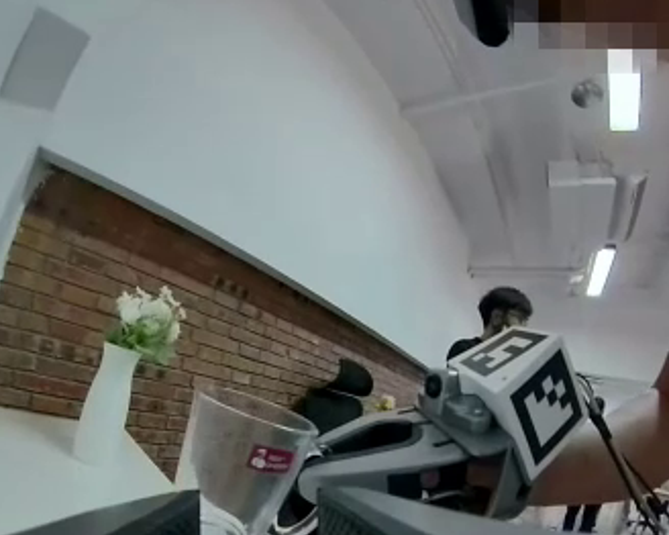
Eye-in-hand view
The spot at pixel (515, 358) is how far from the camera, in m? Roughly is fine. Leave out the unit. Answer: 0.2
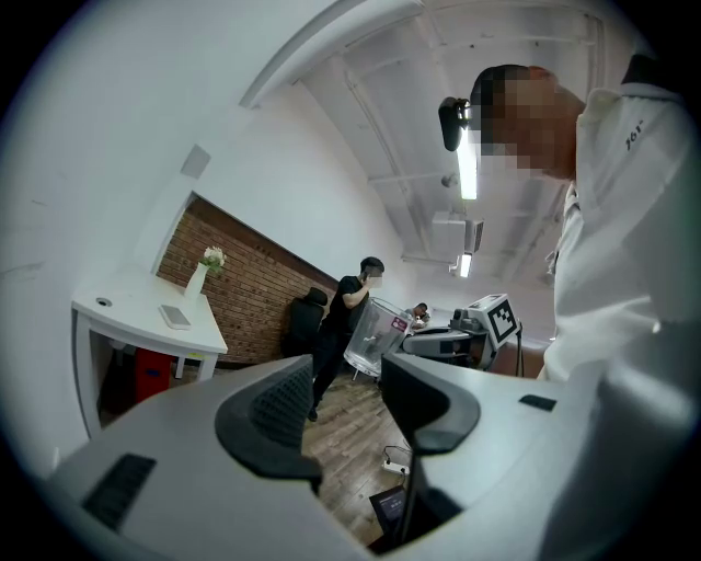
The spot at pixel (236, 321) is how far from the camera, in m? Roughly is fine. Leave out the unit. Answer: 1.4
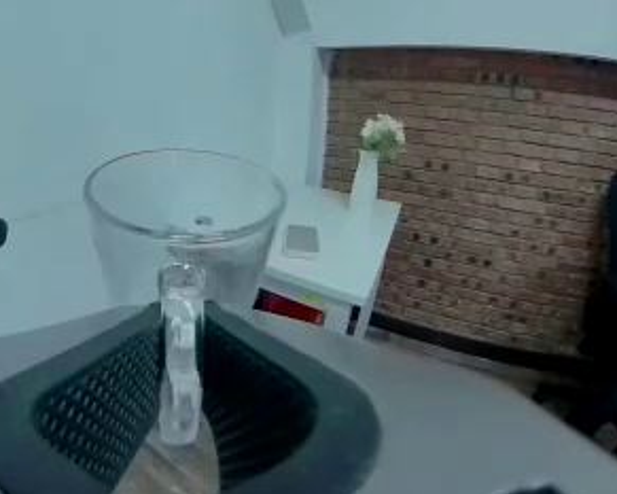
The spot at pixel (66, 49) is how far from the camera, in m? Roughly is fine. Leave out the unit. Answer: 0.4
